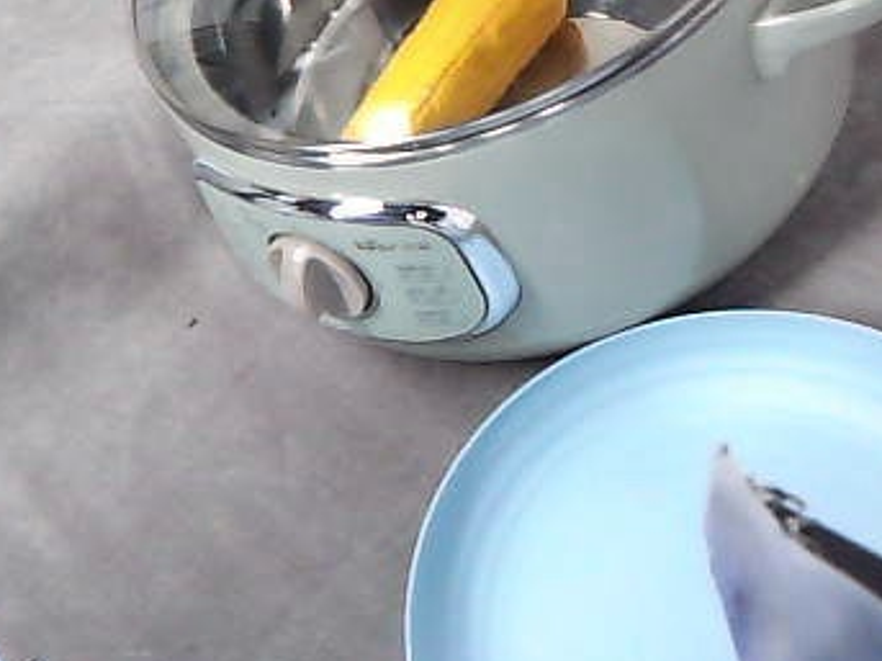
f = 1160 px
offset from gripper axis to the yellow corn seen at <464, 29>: right: 5.6 cm, up: 0.3 cm
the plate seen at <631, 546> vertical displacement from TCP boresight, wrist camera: down: 14.5 cm
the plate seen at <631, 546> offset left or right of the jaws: right: 10.3 cm
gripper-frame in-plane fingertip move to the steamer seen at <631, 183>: right: 9.5 cm, down: 2.7 cm
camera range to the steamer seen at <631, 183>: 34.9 cm
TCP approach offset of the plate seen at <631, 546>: 20.5 cm
